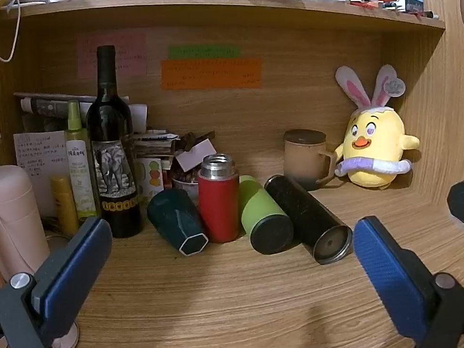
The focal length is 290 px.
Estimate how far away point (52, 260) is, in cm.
7.5
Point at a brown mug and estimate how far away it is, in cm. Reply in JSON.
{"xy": [304, 158], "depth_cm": 58.1}
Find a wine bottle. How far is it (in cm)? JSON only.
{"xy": [112, 152], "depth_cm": 39.2}
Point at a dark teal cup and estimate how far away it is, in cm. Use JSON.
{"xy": [177, 219], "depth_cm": 39.6}
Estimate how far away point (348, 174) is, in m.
0.611
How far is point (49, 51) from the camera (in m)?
0.505
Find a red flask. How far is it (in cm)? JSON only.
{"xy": [218, 197], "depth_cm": 40.6}
